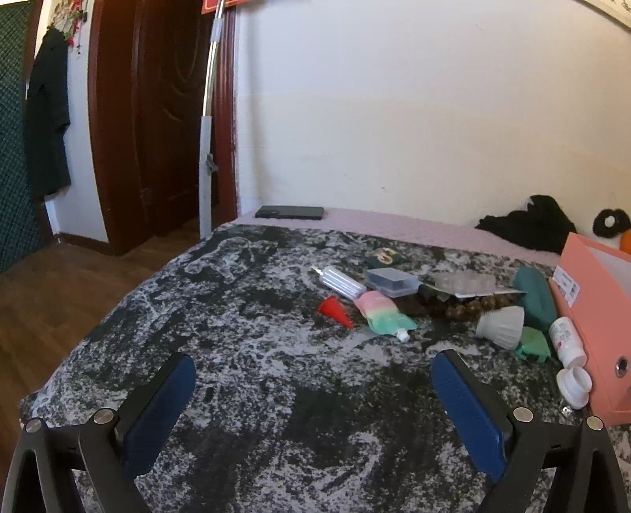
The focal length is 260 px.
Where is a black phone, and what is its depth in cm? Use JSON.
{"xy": [290, 212], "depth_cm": 68.6}
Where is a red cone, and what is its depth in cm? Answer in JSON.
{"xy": [334, 312], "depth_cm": 34.9}
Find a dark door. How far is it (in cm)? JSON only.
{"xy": [157, 118], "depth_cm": 124.8}
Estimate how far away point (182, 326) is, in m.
0.33
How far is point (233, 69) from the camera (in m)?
0.73
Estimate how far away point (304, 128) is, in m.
0.78
